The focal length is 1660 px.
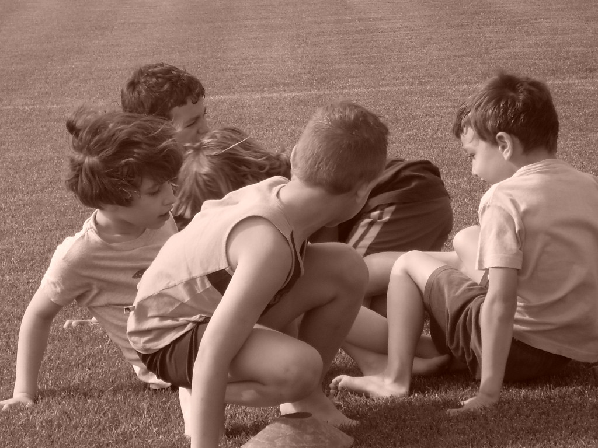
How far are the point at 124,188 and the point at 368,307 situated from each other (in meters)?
1.94

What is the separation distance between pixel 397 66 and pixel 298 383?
2145cm

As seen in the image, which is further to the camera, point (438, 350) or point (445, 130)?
point (445, 130)

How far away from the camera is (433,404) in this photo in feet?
19.0

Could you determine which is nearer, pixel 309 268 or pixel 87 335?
pixel 309 268

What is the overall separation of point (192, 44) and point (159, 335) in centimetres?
2744

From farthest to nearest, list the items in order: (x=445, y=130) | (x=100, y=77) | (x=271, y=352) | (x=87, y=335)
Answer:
(x=100, y=77)
(x=445, y=130)
(x=87, y=335)
(x=271, y=352)

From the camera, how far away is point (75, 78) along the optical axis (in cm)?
2672

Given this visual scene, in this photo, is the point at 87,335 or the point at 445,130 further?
the point at 445,130

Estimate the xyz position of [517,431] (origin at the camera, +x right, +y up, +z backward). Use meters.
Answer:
(0.69, -0.65, -5.21)

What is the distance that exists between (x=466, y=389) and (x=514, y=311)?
79cm

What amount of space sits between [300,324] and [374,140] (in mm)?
1156

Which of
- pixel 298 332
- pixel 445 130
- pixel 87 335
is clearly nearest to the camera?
pixel 298 332

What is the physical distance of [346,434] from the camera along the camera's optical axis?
5.24 metres

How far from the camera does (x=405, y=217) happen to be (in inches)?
290

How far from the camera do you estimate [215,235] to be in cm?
482

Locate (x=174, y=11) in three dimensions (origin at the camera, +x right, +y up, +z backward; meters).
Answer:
(-3.10, 5.30, -41.25)

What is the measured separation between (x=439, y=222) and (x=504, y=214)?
6.91 ft

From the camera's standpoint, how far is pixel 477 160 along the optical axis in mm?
5930

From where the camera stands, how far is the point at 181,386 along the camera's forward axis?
5379 mm

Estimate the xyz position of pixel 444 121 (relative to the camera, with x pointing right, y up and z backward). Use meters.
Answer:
(1.55, 1.09, -17.69)

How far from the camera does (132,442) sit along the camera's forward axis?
541 centimetres

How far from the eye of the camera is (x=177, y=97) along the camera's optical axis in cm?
842
